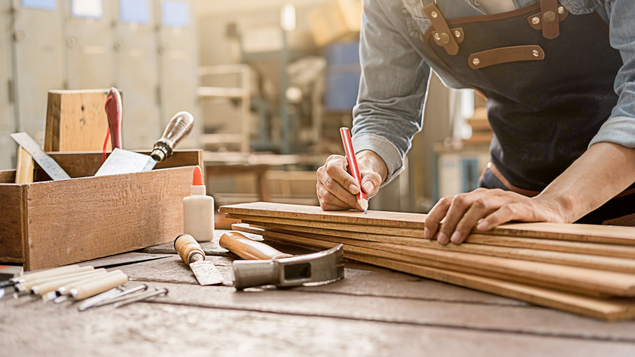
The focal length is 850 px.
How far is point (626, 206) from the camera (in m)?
1.59
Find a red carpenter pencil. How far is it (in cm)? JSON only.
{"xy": [354, 166], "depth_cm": 145.6}
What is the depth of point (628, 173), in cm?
128.3
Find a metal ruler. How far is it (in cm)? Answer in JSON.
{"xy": [40, 156], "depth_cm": 153.7}
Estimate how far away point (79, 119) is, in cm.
169.1
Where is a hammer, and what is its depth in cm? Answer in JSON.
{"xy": [280, 264], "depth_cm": 116.4}
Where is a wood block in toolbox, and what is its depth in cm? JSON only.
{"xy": [76, 120], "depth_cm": 168.7}
